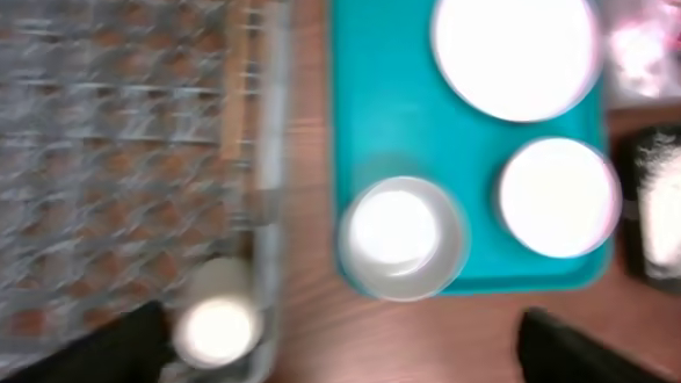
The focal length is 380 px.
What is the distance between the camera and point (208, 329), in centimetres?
about 28.1cm
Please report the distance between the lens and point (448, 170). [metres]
about 0.414m
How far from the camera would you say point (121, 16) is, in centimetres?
about 38.2cm
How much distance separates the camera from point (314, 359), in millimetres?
about 399mm
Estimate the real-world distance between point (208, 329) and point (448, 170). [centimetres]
about 28.4cm
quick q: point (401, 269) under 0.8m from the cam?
yes
